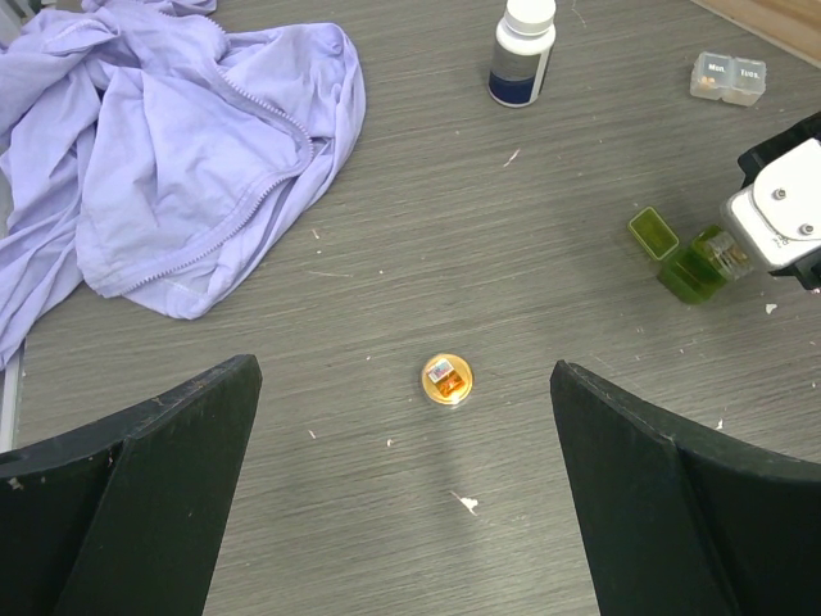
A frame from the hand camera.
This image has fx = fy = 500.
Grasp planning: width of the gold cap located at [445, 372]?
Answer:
Approx. 36 mm.
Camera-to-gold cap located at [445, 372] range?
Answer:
Approx. 363 mm.
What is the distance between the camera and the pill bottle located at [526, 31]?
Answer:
Approx. 398 mm.
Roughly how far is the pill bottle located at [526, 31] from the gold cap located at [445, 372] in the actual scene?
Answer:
Approx. 278 mm.
